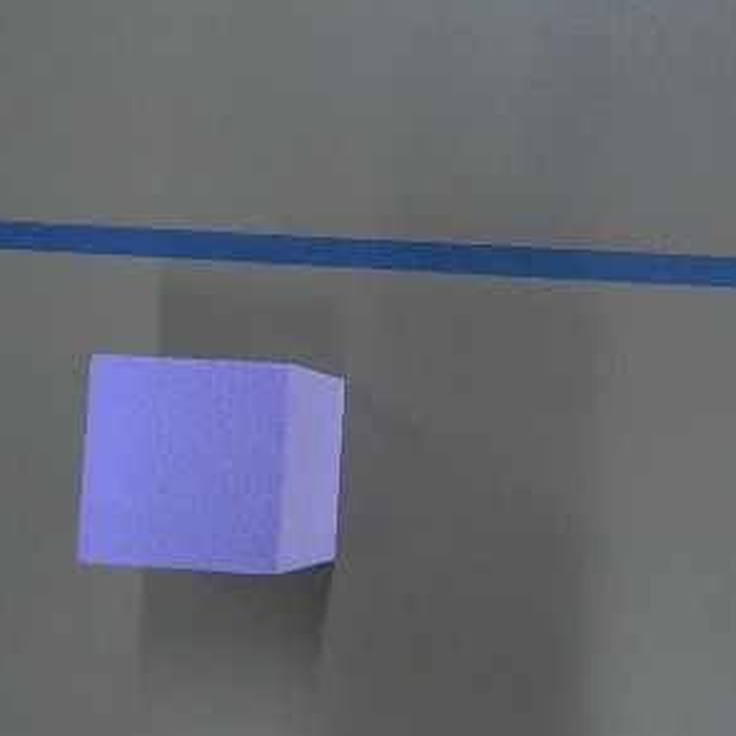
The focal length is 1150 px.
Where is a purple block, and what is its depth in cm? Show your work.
Position in the image: (205, 465)
Edges: (84, 457), (338, 474)
Size in the image = √((338 - 84)² + (474 - 457)²) = 255 px
Physical size ≈ 7.8 cm
Distance = focal length × physical size / size in the image = 1150 × 7.8 / 255 = 35.2 cm
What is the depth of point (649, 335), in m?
0.379
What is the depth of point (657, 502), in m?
0.377
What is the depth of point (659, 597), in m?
0.375
